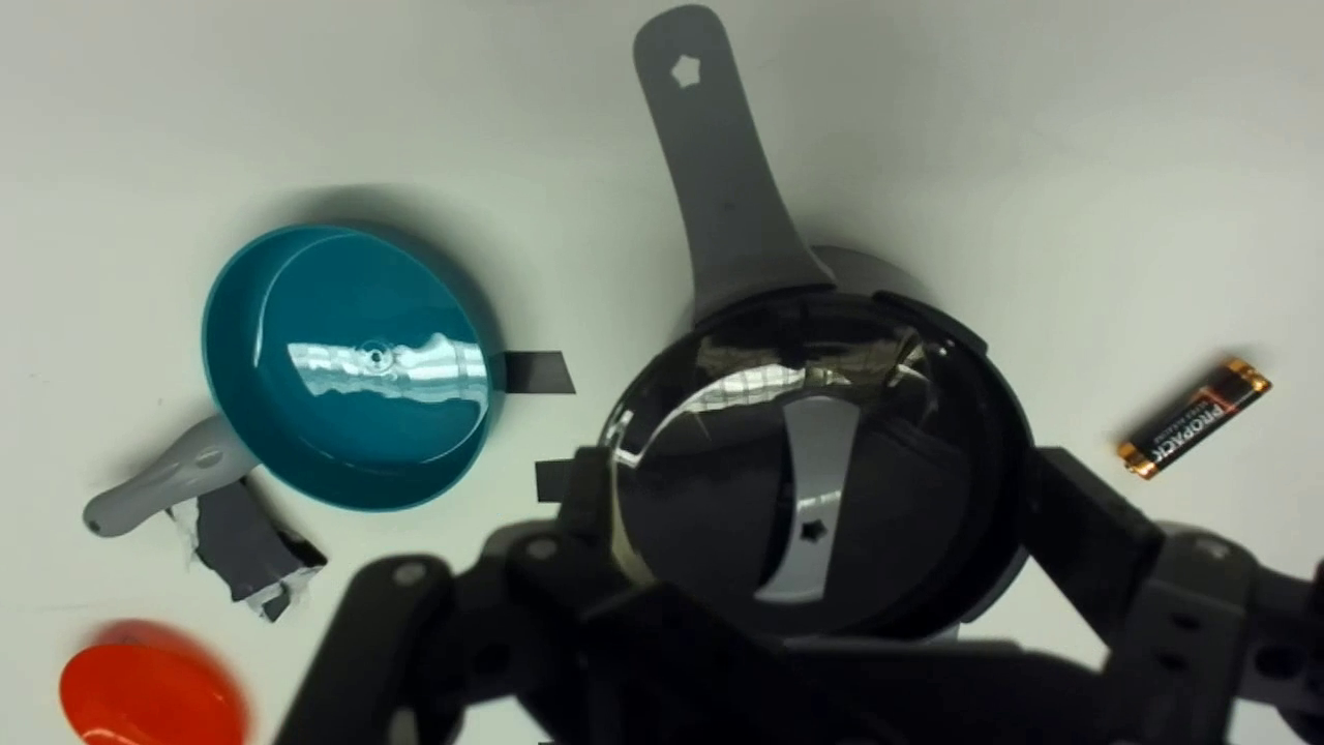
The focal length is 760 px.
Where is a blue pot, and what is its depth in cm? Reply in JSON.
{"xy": [362, 413], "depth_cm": 31.4}
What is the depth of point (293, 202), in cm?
28.6
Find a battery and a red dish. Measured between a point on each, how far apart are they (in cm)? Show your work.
Battery: pixel (1196, 419), depth ≈ 25.6 cm
Red dish: pixel (150, 692), depth ≈ 37.9 cm
Difference in the image plane ≈ 45.9 cm
Depth difference = 37.9 − 25.6 = 12.3 cm
Total distance = √(difference in the image plane² + depth difference²) = √(45.9² + 12.3²) = 47.5 cm
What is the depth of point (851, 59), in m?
0.242
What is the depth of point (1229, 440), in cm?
26.9
